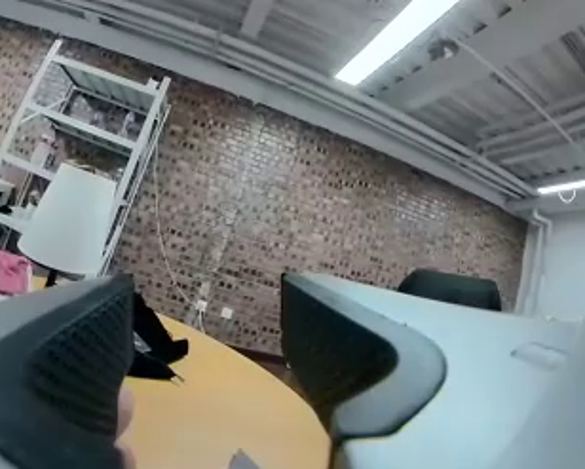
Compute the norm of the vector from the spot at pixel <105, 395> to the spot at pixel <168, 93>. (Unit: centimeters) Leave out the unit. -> 277.6
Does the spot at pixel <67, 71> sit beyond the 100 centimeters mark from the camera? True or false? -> true
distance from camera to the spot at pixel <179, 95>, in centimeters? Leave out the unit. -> 230.3
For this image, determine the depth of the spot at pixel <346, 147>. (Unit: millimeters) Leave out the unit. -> 3028
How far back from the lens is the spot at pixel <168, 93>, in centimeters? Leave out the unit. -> 225.7
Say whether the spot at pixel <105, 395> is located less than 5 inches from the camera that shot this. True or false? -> true
